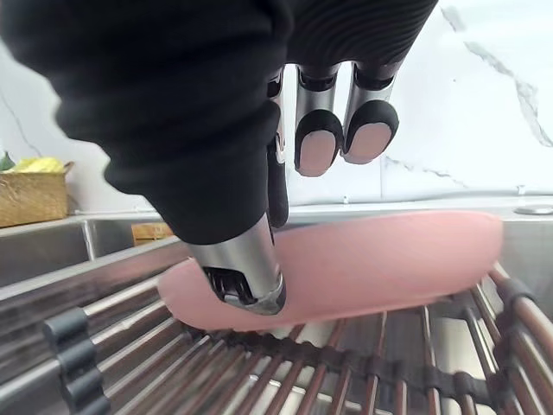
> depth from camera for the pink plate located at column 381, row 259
About 10.7cm.
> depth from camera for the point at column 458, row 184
About 33.4cm.
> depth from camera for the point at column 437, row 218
About 10.3cm.
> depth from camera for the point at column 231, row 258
About 6.7cm.
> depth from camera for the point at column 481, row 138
About 32.2cm.
